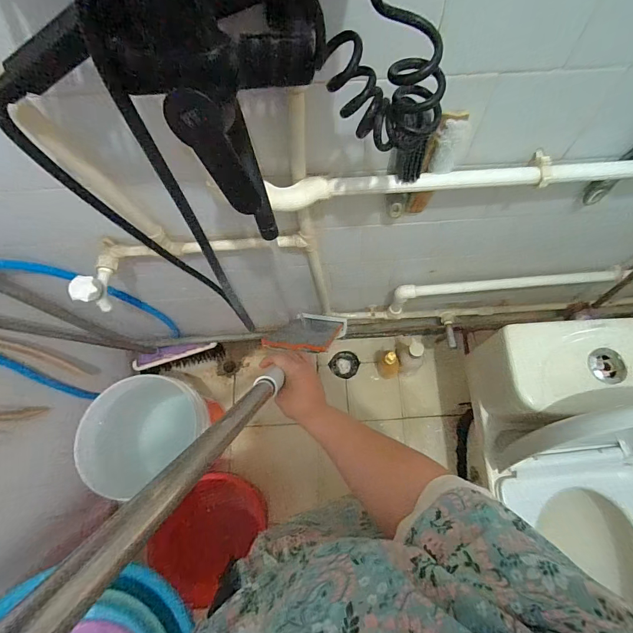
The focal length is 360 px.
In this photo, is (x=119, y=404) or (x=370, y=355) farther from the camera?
(x=370, y=355)

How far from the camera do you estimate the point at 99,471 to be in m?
1.062

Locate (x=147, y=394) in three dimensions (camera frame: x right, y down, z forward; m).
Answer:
(-0.508, 0.232, 1.187)

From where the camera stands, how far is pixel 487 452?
0.849 m

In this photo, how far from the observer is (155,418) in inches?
47.73

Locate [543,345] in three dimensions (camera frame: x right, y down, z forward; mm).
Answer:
(448, 56, 681)

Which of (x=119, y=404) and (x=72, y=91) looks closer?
(x=72, y=91)

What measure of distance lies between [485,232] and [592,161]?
0.798 ft

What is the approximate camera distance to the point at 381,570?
0.258 m

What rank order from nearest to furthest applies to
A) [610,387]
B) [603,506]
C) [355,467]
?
[355,467], [610,387], [603,506]

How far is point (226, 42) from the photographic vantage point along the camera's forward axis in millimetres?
295

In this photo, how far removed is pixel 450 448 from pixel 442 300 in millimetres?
530

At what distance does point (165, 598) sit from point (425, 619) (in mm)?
747

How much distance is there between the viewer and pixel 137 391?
1.156m

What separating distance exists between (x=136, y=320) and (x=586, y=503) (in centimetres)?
134.0

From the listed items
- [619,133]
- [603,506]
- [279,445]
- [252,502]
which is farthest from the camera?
[279,445]

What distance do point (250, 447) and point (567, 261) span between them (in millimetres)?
1169

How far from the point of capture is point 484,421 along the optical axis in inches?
34.12

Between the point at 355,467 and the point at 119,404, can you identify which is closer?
the point at 355,467

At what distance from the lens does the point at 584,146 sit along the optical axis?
48.5cm

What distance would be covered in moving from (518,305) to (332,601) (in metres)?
0.999

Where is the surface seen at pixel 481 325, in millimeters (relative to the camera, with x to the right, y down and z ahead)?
(523, 25, 1106)

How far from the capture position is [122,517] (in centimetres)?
22.0
